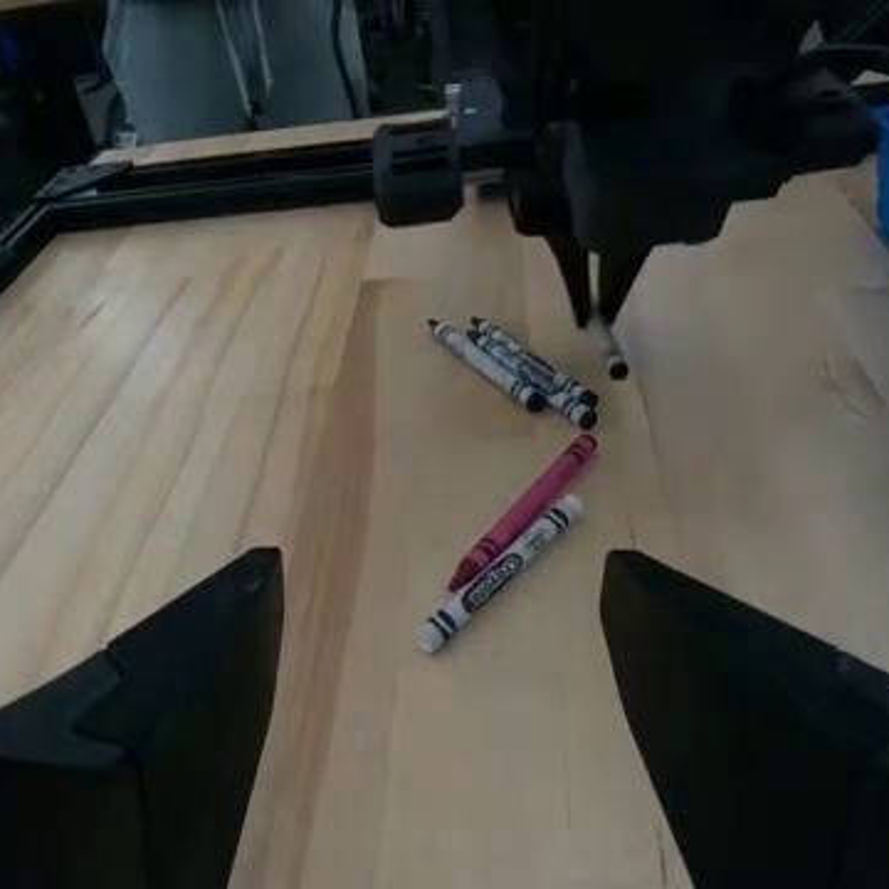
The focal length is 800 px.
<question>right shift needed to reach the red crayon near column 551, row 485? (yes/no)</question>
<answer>Yes.</answer>
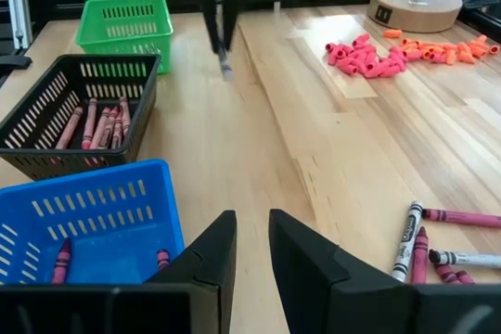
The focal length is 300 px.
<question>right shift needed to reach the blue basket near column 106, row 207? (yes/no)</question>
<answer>No.</answer>
